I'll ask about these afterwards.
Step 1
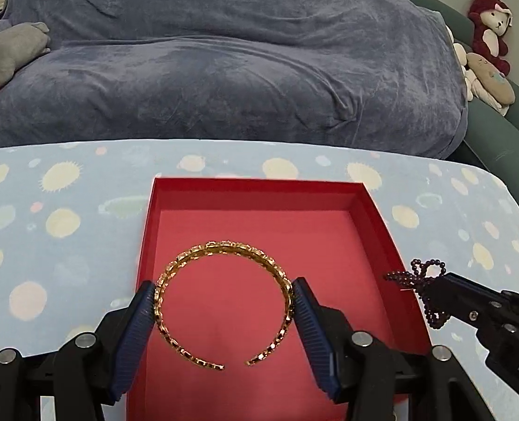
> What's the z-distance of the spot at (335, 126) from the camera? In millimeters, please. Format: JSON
{"result_mm": 886}
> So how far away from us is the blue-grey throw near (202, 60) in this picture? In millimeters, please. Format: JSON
{"result_mm": 782}
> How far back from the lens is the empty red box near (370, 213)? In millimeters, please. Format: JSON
{"result_mm": 309}
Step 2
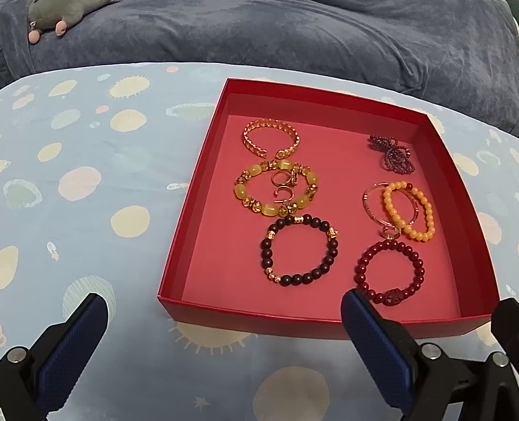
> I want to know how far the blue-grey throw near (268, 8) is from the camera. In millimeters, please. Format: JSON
{"result_mm": 763}
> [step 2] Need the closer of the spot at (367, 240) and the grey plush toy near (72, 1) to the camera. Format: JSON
{"result": "spot at (367, 240)"}
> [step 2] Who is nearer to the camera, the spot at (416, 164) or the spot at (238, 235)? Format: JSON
{"result": "spot at (238, 235)"}
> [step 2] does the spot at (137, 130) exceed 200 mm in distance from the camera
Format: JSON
{"result": true}
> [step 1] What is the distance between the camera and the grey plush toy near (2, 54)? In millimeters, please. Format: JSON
{"result_mm": 561}
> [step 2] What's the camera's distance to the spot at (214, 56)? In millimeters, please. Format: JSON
{"result_mm": 738}
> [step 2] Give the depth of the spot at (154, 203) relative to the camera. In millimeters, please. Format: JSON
{"result_mm": 237}
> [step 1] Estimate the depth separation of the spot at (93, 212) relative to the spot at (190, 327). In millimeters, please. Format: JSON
{"result_mm": 67}
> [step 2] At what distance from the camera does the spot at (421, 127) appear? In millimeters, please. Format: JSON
{"result_mm": 296}
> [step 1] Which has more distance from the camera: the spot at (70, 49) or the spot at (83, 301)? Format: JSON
{"result": "spot at (70, 49)"}
